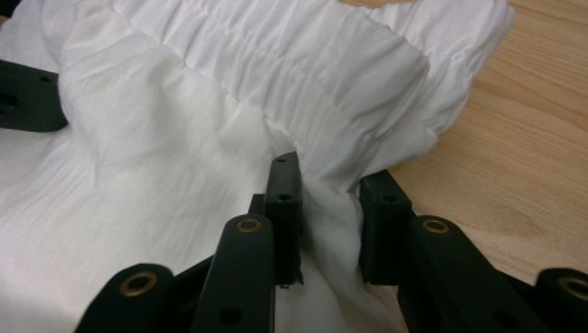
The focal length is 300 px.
The distance between the camera and the cloth at (172, 139) comes out to 10.3cm.
From the viewpoint of this photo, point (289, 92) is 9.8cm away.
distance from the cloth at (172, 139) to point (309, 31) is roughly 5.8cm
Between point (85, 240) and point (573, 71), the lens is nearest to point (85, 240).
The segment joining point (573, 71) and point (85, 240) has a length of 20.4cm.
In this image, the depth of point (269, 165) is roughly 9.6cm.
Going straight from point (101, 160) to point (289, 92) covers 6.7cm.
The distance from the camera to point (40, 165) is 11.3cm.
